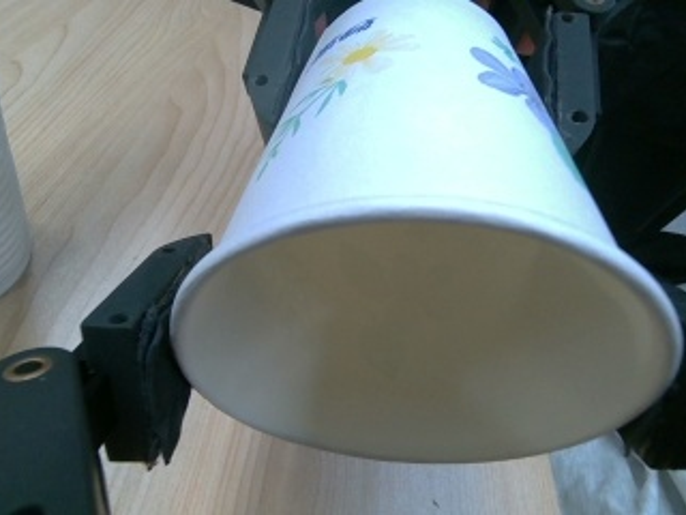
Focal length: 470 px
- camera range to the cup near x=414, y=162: 0.052 m
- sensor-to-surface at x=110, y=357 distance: 0.066 m
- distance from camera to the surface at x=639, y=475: 0.232 m
